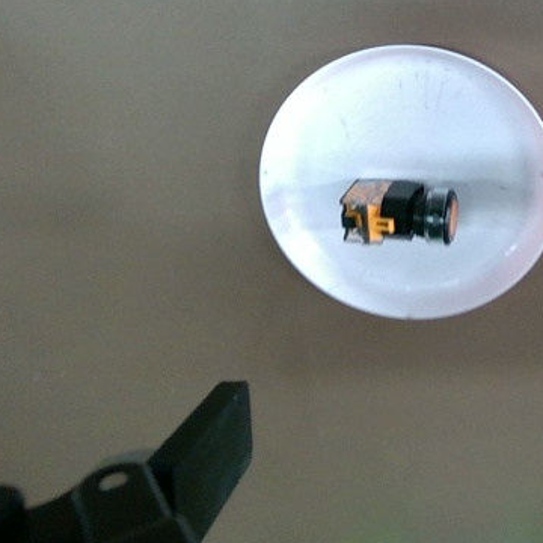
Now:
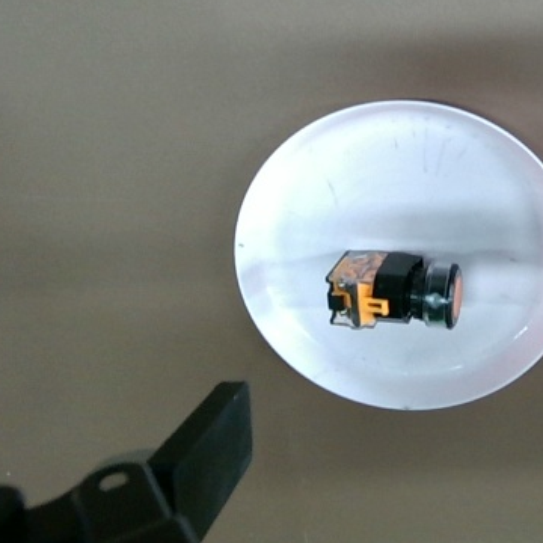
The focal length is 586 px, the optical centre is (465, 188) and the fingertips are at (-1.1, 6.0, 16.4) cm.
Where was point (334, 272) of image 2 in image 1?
[347, 195]
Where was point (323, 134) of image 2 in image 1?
[336, 75]
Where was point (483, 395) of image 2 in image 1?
[476, 307]
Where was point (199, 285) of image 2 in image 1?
[229, 208]
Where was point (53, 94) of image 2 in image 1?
[95, 38]
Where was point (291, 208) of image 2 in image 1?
[308, 141]
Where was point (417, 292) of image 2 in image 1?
[418, 213]
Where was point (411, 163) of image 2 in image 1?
[413, 101]
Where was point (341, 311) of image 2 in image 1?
[353, 229]
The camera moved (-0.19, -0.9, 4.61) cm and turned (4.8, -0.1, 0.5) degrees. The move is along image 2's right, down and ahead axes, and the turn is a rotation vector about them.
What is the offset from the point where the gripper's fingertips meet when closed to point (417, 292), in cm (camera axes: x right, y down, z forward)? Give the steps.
Match in image 1: (418, 213)
Lens distortion: small
Without the rotation = (418, 213) rotated by (-4.8, 0.1, -0.5) degrees = (419, 263)
Disparity in y = 263 − 292 = -29 px
Pixels from centre = 263 − 188 = 75 px
Depth = (focal length × move down − pixels from centre × move ahead) ÷ disparity = (586 × (-0.9) − 75 × 4.61) ÷ (-29) = (-527.4 − 345.75) ÷ (-29) = -873.15 ÷ (-29) = 30.1 cm
Right of the camera = (x − centre x) × depth ÷ focal length = (417 − 465) × 30.1 ÷ 586 = -2.5 cm
Down from the camera = (y − centre y) × depth ÷ focal length = (292 − 188) × 30.1 ÷ 586 = 5.3 cm
Offset = (right, down, depth) − fingertips = (-2.5, 5.3, 30.1) − (-1.1, 6.0, 16.4) = (-1.4, -0.7, 13.7) cm
If I closed now, would that point be between the fingertips? no
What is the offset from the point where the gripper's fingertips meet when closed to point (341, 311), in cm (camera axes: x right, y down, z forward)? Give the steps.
Match in image 1: (353, 229)
Lens distortion: small
Without the rotation = (353, 229) rotated by (-4.8, 0.1, -0.5) degrees = (354, 280)
Disparity in y = 280 − 311 = -31 px
Pixels from centre = 280 − 188 = 92 px
Depth = (focal length × move down − pixels from centre × move ahead) ÷ disparity = (586 × (-0.9) − 92 × 4.61) ÷ (-31) = (-527.4 − 424.12) ÷ (-31) = -951.52 ÷ (-31) = 30.7 cm
Right of the camera = (x − centre x) × depth ÷ focal length = (341 − 465) × 30.7 ÷ 586 = -6.5 cm
Down from the camera = (y − centre y) × depth ÷ focal length = (311 − 188) × 30.7 ÷ 586 = 6.4 cm
Offset = (right, down, depth) − fingertips = (-6.5, 6.4, 30.7) − (-1.1, 6.0, 16.4) = (-5.4, 0.4, 14.3) cm
If I closed now, would that point be between the fingertips? no
